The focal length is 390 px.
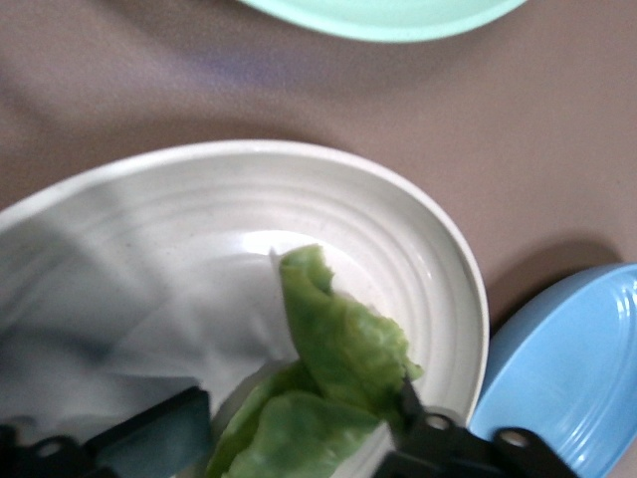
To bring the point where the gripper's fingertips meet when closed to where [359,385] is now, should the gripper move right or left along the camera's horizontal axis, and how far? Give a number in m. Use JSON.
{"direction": "right", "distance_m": 0.023}

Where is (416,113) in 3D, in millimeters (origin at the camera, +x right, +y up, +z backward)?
(34, 47, -138)

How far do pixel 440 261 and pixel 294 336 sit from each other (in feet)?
0.221

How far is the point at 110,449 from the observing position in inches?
3.95

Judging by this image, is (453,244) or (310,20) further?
(453,244)

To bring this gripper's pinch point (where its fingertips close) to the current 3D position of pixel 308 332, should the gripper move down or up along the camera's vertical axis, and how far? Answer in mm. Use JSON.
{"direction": "up", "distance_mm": 33}

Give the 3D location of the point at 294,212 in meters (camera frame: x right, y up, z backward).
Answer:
(-0.009, 0.010, -0.125)

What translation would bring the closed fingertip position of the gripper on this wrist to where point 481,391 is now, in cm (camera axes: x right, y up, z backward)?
(8.2, -0.5, -0.9)

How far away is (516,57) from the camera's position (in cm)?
15.0

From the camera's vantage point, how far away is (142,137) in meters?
0.103

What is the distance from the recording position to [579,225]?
0.206m

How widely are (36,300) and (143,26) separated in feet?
0.243

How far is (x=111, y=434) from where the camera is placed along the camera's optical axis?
10.6cm

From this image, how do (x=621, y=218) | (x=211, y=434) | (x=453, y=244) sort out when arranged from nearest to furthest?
(x=211, y=434) < (x=453, y=244) < (x=621, y=218)

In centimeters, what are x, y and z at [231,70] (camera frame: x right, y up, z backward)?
(-2.5, 4.8, -10.7)

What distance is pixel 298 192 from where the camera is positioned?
123mm

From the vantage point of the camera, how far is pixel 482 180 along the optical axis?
0.163 metres

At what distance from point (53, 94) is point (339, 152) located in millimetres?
78

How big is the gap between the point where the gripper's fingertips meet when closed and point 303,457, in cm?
3.9

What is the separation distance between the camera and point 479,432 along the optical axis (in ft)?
0.719

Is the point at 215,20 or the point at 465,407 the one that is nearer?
the point at 215,20

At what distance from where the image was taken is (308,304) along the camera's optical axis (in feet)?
0.418

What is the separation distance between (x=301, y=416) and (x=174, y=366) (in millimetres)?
45

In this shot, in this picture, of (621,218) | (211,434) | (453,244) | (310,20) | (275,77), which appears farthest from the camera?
(621,218)

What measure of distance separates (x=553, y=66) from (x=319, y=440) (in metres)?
0.174

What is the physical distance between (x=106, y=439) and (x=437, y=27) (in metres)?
0.141

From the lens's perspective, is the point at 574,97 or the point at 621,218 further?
the point at 621,218
